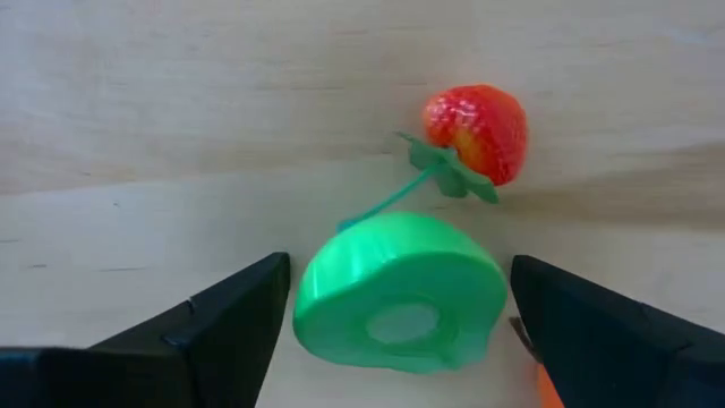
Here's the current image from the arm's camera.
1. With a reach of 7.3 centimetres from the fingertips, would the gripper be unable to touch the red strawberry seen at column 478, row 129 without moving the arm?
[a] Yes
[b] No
[b] No
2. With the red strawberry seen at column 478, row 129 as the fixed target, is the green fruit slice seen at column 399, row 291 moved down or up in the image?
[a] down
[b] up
[b] up
